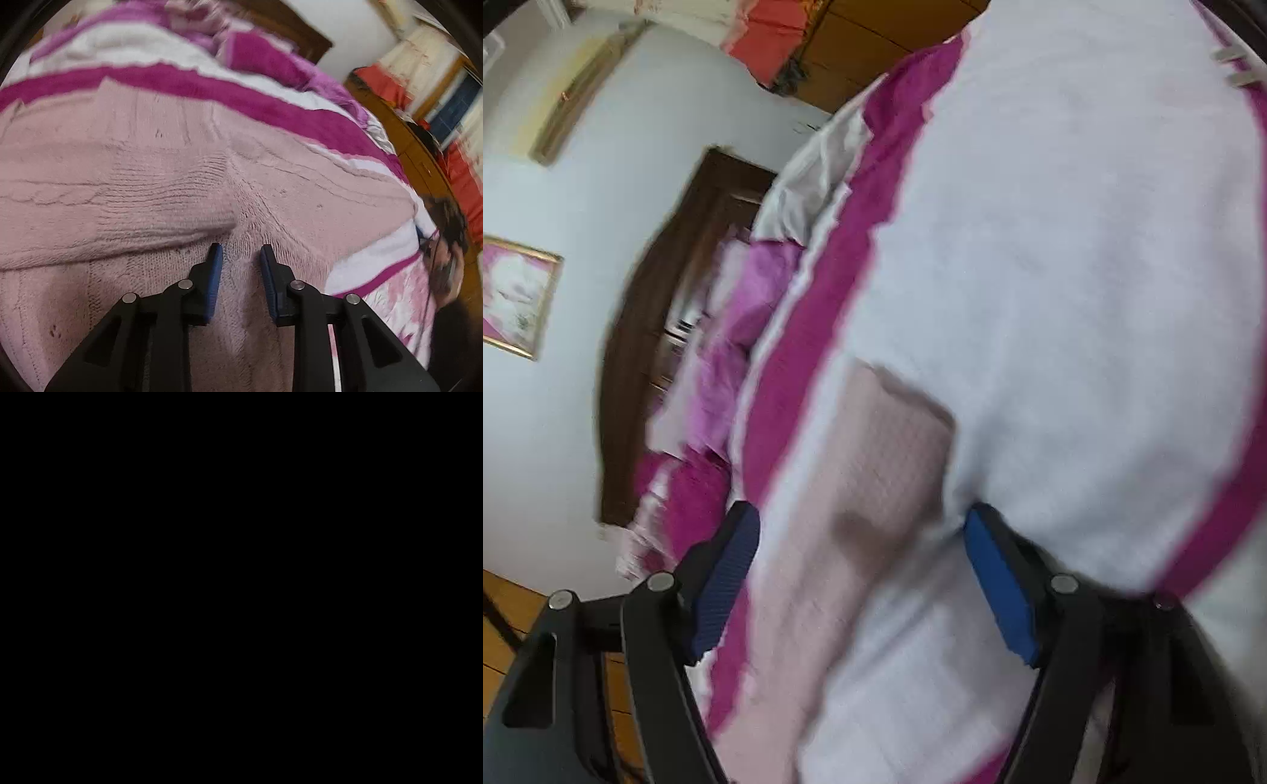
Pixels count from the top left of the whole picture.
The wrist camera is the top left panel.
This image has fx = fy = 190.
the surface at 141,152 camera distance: 0.117m
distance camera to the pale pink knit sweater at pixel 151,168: 0.113m
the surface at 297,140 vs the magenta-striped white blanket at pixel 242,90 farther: the magenta-striped white blanket at pixel 242,90
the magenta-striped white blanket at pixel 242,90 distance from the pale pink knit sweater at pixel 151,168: 0.252m
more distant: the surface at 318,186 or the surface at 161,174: the surface at 318,186
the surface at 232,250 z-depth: 0.114m
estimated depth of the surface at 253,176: 0.150m
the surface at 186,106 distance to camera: 0.163m
